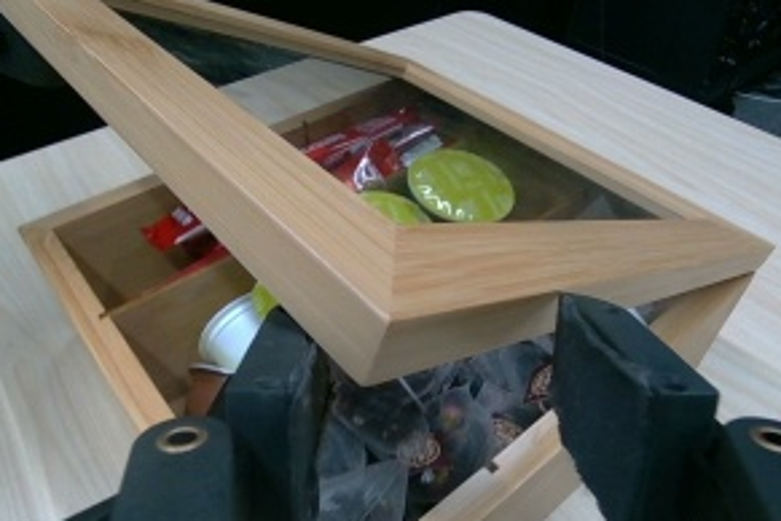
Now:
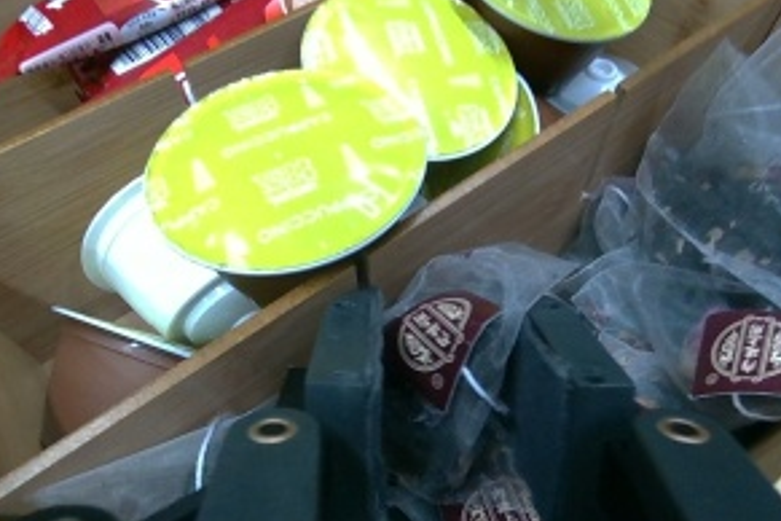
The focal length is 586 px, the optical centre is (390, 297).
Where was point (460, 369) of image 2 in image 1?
[399, 381]
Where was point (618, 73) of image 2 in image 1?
hidden
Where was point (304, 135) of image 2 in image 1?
hidden
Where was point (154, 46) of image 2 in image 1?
hidden
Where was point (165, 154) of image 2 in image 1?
[260, 287]
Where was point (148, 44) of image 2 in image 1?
hidden
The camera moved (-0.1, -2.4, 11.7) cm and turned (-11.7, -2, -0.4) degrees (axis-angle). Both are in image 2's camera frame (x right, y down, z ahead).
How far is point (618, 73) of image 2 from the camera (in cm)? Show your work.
In image 1: hidden, so can't triangulate
Estimated depth ≈ 17.6 cm
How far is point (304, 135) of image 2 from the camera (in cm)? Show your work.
In image 1: hidden, so can't triangulate
Estimated depth ≈ 10.9 cm
